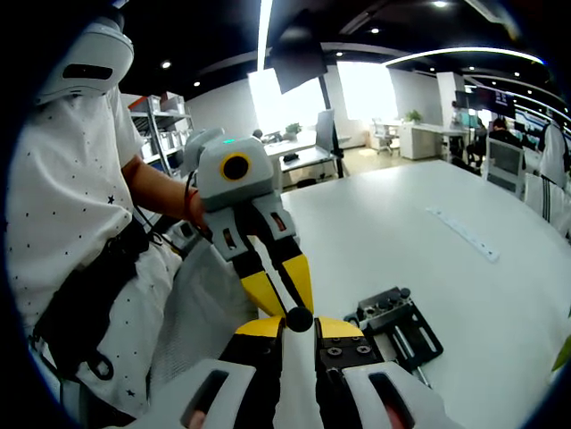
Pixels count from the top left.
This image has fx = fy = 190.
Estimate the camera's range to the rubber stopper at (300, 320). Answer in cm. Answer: 11.7
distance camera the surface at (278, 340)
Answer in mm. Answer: 80
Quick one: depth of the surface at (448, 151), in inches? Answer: 96.5
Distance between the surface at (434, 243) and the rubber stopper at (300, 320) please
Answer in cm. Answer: 46.8
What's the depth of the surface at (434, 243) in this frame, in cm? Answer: 40.1
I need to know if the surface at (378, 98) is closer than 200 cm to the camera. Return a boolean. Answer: False
